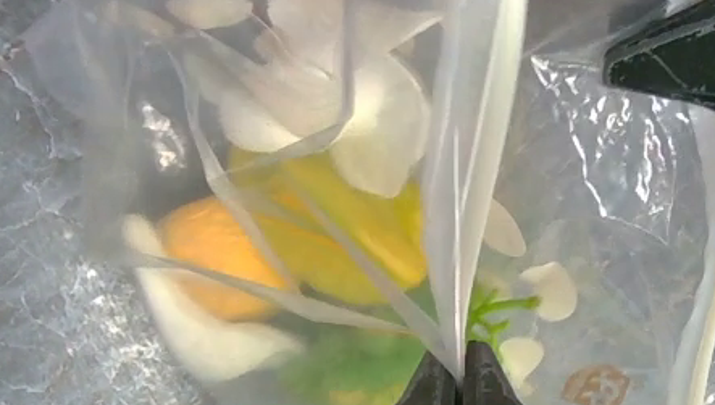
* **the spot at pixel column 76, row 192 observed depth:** 33 centimetres
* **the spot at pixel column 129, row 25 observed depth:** 33 centimetres
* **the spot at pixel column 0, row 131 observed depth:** 32 centimetres
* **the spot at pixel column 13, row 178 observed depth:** 33 centimetres
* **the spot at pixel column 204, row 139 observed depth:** 32 centimetres
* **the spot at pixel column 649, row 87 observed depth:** 18 centimetres
